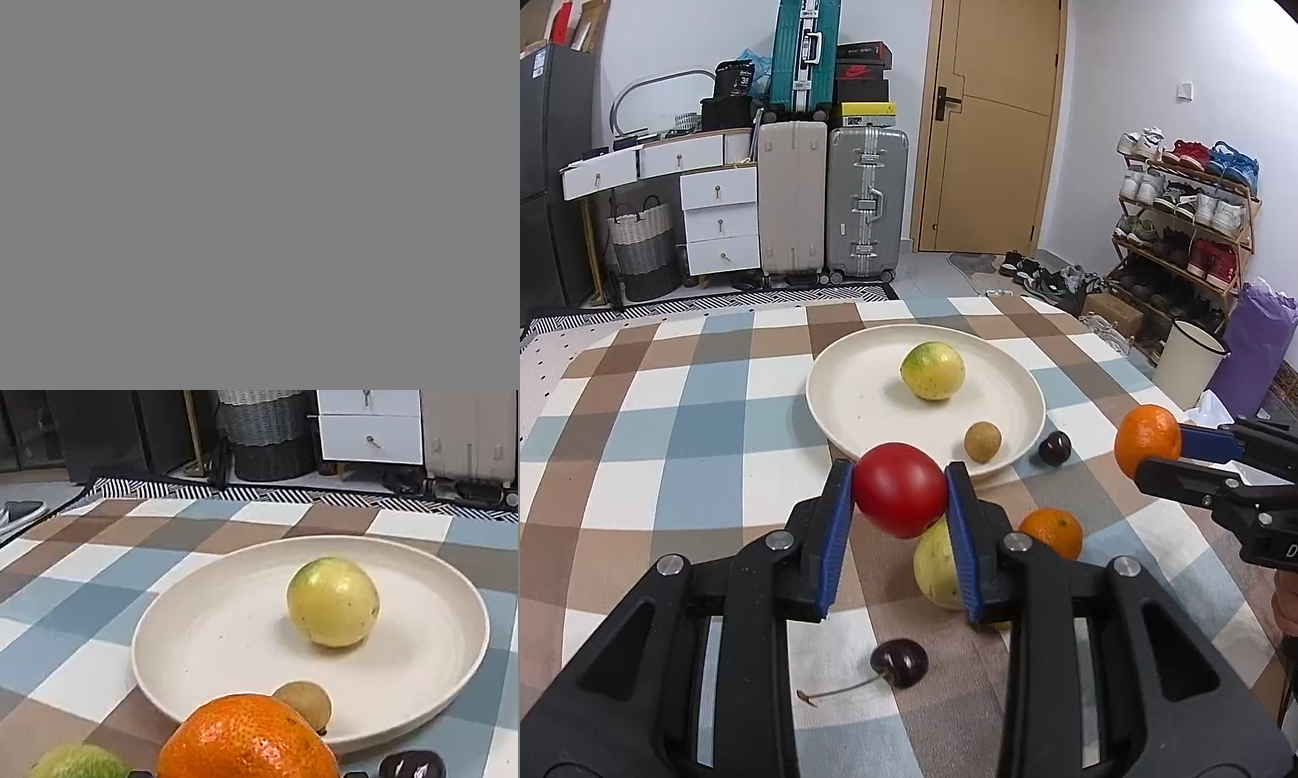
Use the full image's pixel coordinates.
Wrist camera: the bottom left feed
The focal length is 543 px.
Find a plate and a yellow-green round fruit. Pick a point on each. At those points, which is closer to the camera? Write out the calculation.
Plate: at (223, 645), depth ≈ 32.3 cm
Yellow-green round fruit: at (333, 603), depth ≈ 28.1 cm
Compare the depths: 28.1 < 32.3
Closer: yellow-green round fruit
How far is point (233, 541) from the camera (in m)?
0.450
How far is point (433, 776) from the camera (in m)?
0.202
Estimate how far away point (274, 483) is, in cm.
188.6
